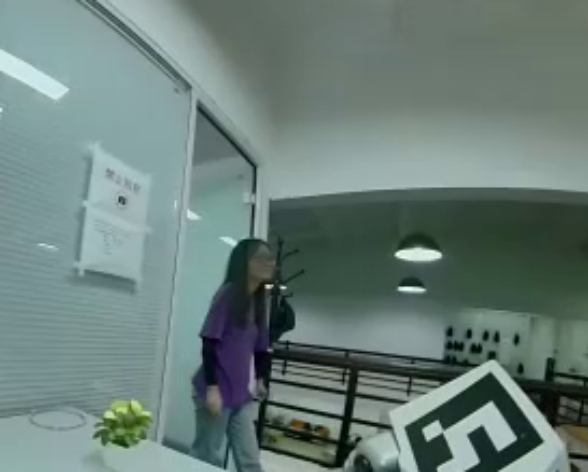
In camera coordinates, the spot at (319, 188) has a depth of 254.5 cm.
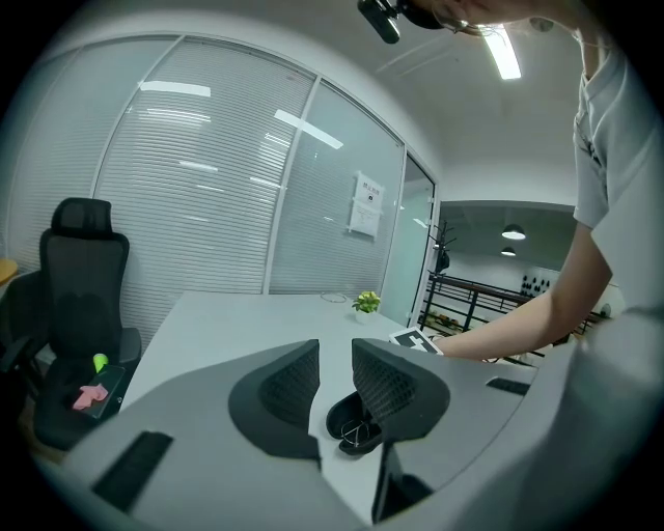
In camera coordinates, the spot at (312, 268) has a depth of 101.3 cm.
